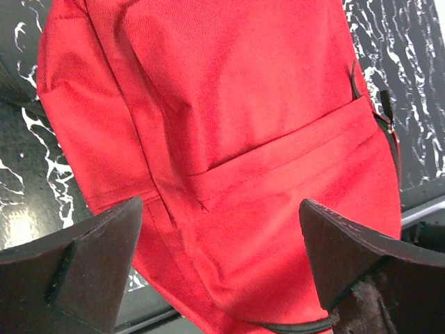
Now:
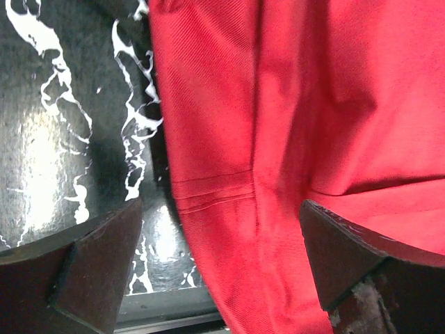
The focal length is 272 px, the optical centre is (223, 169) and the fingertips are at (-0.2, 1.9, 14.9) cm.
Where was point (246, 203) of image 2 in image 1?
[156, 204]
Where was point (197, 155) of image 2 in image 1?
[99, 176]
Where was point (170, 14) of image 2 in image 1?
[51, 91]
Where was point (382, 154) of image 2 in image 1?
[223, 134]
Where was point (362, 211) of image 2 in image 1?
[232, 180]
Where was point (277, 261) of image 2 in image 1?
[201, 244]
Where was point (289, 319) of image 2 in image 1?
[227, 289]
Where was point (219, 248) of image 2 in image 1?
[144, 245]
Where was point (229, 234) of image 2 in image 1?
[148, 231]
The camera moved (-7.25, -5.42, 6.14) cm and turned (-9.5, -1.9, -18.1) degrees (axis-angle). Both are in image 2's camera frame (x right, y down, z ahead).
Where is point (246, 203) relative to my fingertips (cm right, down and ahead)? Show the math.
Same point in image 1: (156, 204)
Lens distortion: small
Without the rotation = (156, 204) rotated by (9.5, 1.9, 18.1) degrees = (165, 138)
Parallax in x = 165 - 246 = -81 px
Pixels from centre = 165 - 223 = -58 px
Depth = (focal length · move right - pixels from centre · move ahead) / parallax = (272 · (-7.25) - (-58) · 6.14) / (-81) = (-1972 - (-356.12)) / (-81) = -1615.88 / (-81) = 19.9 cm
Right of the camera = (x - centre x) · depth / focal length = (246 - 223) · 19.9 / 272 = 1.7 cm
Down from the camera = (y - centre y) · depth / focal length = (203 - 169) · 19.9 / 272 = 2.5 cm
Offset = (right, down, depth) - fingertips = (1.7, 2.5, 19.9) - (-0.2, 1.9, 14.9) = (1.9, 0.6, 5.0) cm
Between the fingers? no
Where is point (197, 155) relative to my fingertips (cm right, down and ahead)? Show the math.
Same point in image 1: (99, 176)
Lens distortion: small
Without the rotation = (99, 176) rotated by (9.5, 1.9, 18.1) degrees = (118, 94)
Parallax in x = 118 - 197 = -79 px
Pixels from centre = 118 - 223 = -105 px
Depth = (focal length · move right - pixels from centre · move ahead) / parallax = (272 · (-7.25) - (-105) · 6.14) / (-79) = (-1972 - (-644.7)) / (-79) = -1327.3 / (-79) = 16.8 cm
Right of the camera = (x - centre x) · depth / focal length = (197 - 223) · 16.8 / 272 = -1.6 cm
Down from the camera = (y - centre y) · depth / focal length = (155 - 169) · 16.8 / 272 = -0.9 cm
Offset = (right, down, depth) - fingertips = (-1.6, -0.9, 16.8) - (-0.2, 1.9, 14.9) = (-1.4, -2.8, 1.9) cm
Between the fingers? no
